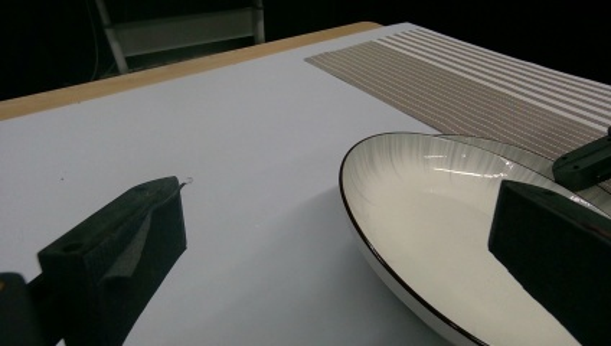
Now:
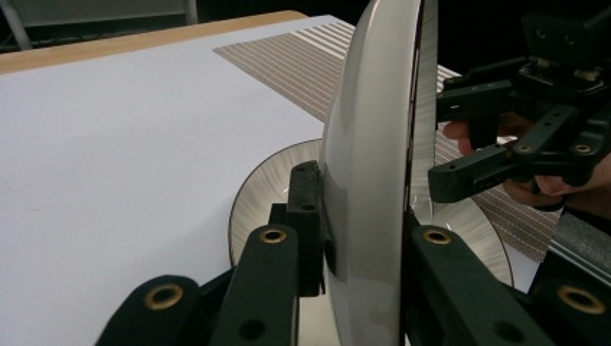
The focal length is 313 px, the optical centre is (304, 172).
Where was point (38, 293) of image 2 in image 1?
[196, 265]
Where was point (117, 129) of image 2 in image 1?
[234, 129]
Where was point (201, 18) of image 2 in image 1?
[267, 37]
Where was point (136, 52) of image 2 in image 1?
[237, 65]
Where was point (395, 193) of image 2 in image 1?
moved
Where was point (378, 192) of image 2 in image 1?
moved
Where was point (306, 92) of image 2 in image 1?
[399, 94]
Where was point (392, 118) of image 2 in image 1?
moved
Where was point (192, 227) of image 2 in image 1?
[315, 215]
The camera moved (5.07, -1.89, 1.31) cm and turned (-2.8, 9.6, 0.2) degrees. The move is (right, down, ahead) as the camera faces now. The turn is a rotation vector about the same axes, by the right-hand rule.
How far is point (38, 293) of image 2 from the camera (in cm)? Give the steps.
In image 1: (196, 265)
Lens distortion: small
Without the rotation = (196, 265) rotated by (2.8, -9.6, -0.2) degrees = (135, 255)
Shift in x = 135 − 38 = 97 px
Pixels from centre = 135 − 304 = -169 px
Depth = (focal length × move right − pixels from centre × move ahead) / shift = (313 × 5.07 − (-169) × 1.31) / 97 = (1586.91 − (-221.39)) / 97 = 1808.3 / 97 = 18.6 cm
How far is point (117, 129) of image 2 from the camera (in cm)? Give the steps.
In image 1: (234, 129)
Lens distortion: small
Without the rotation = (234, 129) rotated by (2.8, -9.6, -0.2) degrees = (175, 111)
Shift in x = 175 − 117 = 58 px
Pixels from centre = 175 − 304 = -129 px
Depth = (focal length × move right − pixels from centre × move ahead) / shift = (313 × 5.07 − (-129) × 1.31) / 58 = (1586.91 − (-168.99)) / 58 = 1755.9 / 58 = 30.3 cm
